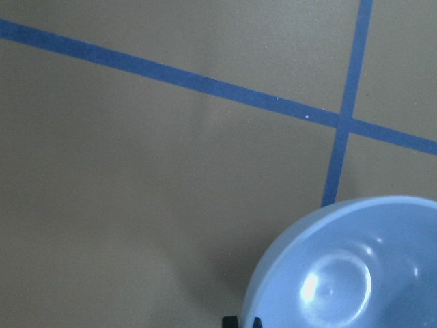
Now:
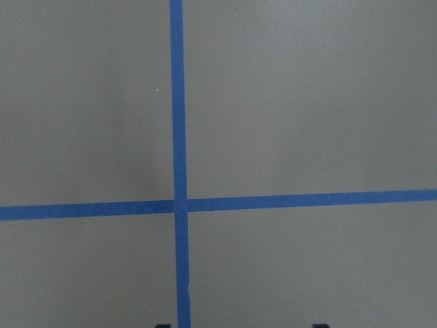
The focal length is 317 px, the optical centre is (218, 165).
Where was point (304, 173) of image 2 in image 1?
out of view
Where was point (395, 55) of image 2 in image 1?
out of view
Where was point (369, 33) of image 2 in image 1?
out of view
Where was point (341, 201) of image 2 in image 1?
out of view
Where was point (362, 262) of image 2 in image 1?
out of view
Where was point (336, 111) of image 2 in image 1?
out of view
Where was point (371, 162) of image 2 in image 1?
out of view
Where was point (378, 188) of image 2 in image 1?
out of view
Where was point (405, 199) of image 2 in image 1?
[23, 39]
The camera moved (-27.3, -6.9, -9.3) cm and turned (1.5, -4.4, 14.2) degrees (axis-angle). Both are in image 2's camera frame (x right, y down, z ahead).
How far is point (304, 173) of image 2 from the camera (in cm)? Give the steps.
Same point in image 1: out of view, so can't triangulate
Estimated depth ≈ 26.7 cm
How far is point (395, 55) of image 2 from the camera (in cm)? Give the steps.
Same point in image 1: out of view, so can't triangulate
Estimated depth ≈ 28.1 cm
